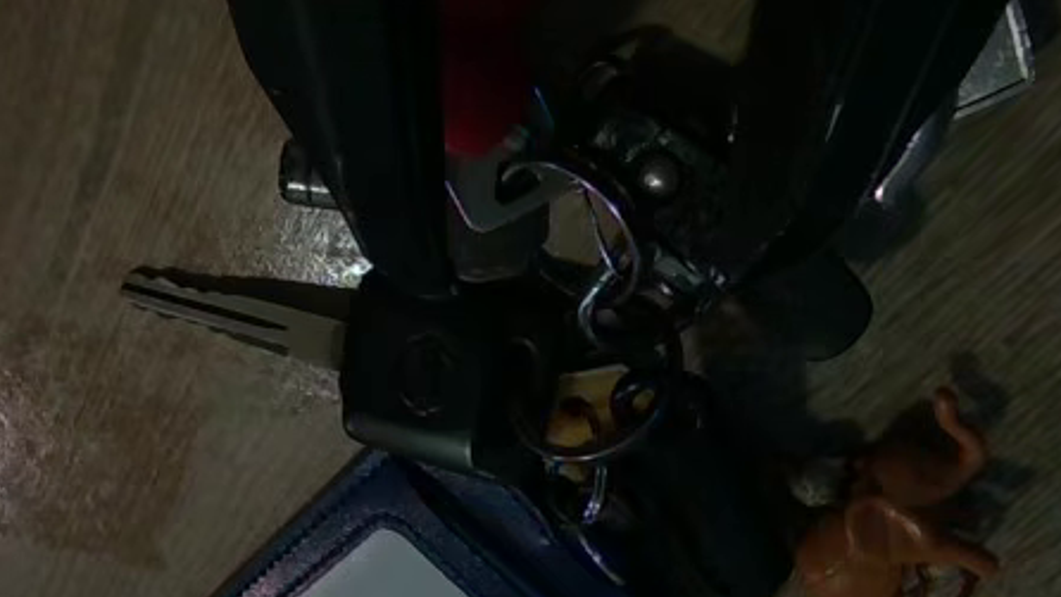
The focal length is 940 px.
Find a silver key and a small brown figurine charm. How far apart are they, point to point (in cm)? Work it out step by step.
Silver key: at (281, 317), depth ≈ 14.5 cm
Small brown figurine charm: at (864, 560), depth ≈ 13.4 cm
Offset across the image ≈ 9.3 cm
Depth offset = 14.5 − 13.4 = 1.1 cm
Total distance = √(offset across the image² + depth offset²) = √(9.3² + 1.1²) = 9.4 cm
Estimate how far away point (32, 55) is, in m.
0.135
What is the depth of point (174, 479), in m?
0.175
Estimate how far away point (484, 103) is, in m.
0.112
